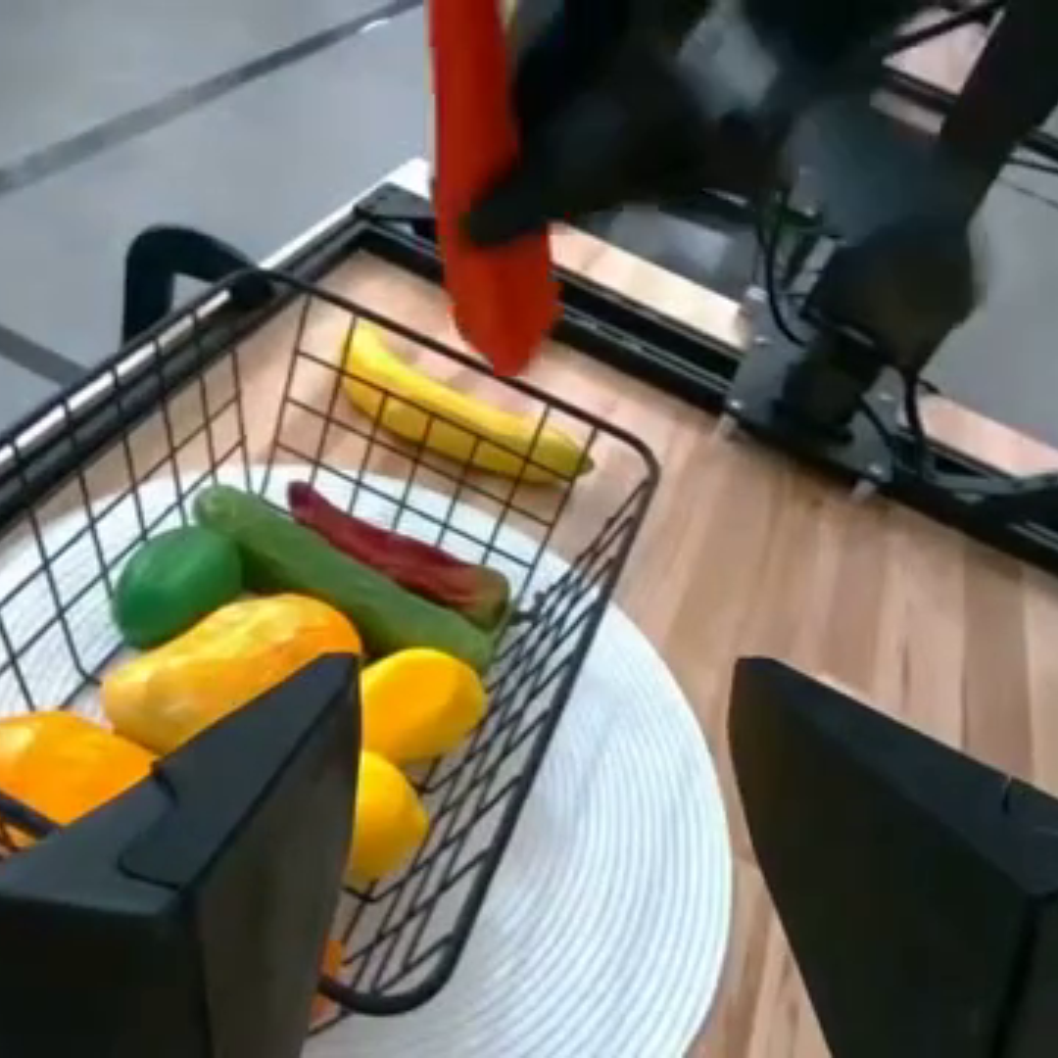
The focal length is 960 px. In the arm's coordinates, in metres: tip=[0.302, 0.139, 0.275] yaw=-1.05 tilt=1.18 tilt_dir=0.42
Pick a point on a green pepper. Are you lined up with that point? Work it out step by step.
Green pepper: pixel (280, 559)
Where the gripper would land if lowered straight down: below the image
Offset right in the image ≈ -0.045 m
Offset up in the image ≈ 0.247 m
Image right, in the arm's axes = (cos(yaw), sin(yaw)) = (cos(-1.05), sin(-1.05)) = (0.498, -0.867)
Image up, in the arm's axes = (-sin(yaw), cos(yaw)) = (0.867, 0.498)
Move = offset right × image right + offset up × image up = -0.045 × (0.498, -0.867) + 0.247 × (0.867, 0.498) = (0.192, 0.162) m
Target = tip + move = (0.302, 0.139) + (0.192, 0.162) = (0.494, 0.301) m
Length of the move = √(0.192² + 0.162²) = 0.251 m
Lined up (within 0.02 m)? 0.251 ≥ 0.02, so no
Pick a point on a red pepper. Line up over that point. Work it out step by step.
Red pepper: pixel (383, 551)
Where the gripper would land if lowered straight down: below the image
Offset right in the image ≈ 0.003 m
Offset up in the image ≈ 0.280 m
Image right, in the arm's axes = (cos(yaw), sin(yaw)) = (cos(-1.05), sin(-1.05)) = (0.498, -0.867)
Image up, in the arm's axes = (-sin(yaw), cos(yaw)) = (0.867, 0.498)
Move = offset right × image right + offset up × image up = 0.003 × (0.498, -0.867) + 0.280 × (0.867, 0.498) = (0.244, 0.137) m
Target = tip + move = (0.302, 0.139) + (0.244, 0.137) = (0.546, 0.276) m
Length of the move = √(0.244² + 0.137²) = 0.280 m
Already lined up (within 0.02 m)? 0.280 ≥ 0.02, so no
